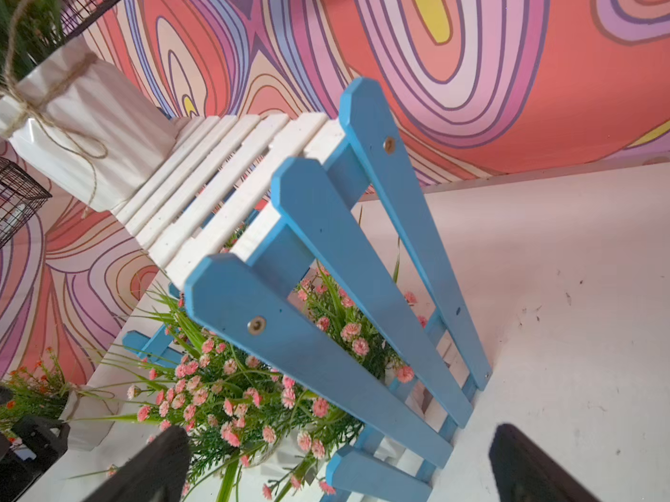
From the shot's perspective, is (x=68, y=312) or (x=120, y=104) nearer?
(x=120, y=104)

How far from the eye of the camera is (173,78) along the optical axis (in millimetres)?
565

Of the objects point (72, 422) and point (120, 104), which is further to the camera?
point (72, 422)

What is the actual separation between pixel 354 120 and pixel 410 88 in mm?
364

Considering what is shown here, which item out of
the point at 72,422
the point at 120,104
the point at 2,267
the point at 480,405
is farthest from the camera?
the point at 2,267

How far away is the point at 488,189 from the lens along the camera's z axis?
0.443m

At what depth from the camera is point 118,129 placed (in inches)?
9.03

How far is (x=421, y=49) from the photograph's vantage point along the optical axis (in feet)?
1.281

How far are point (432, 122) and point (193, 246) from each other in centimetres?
39.7

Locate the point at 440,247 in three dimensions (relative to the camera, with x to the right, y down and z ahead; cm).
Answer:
(5.9, -0.2, 17.8)

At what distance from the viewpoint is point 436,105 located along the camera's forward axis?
0.431 m

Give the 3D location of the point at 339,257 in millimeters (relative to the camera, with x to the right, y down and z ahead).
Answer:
(2, 2, 128)

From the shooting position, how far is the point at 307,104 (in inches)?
20.08

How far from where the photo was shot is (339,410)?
19.2 centimetres

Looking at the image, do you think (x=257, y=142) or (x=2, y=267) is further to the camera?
(x=2, y=267)

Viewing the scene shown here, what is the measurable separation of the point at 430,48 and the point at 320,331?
381 millimetres

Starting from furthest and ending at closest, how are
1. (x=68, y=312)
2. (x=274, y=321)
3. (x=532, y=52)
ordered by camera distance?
(x=68, y=312), (x=532, y=52), (x=274, y=321)

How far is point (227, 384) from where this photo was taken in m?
0.248

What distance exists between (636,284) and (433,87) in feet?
0.990

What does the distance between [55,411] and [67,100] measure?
52.8cm

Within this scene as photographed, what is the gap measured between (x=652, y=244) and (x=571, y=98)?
173mm

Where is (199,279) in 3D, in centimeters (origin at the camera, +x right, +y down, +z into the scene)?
(-4.0, 0.8, 9.4)

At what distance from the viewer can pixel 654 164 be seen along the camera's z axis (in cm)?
35.7
